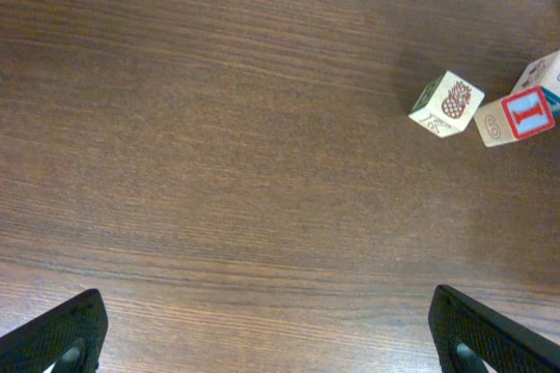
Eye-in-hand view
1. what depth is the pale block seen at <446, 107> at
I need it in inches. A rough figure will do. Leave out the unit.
9
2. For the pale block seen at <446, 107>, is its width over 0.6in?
Yes
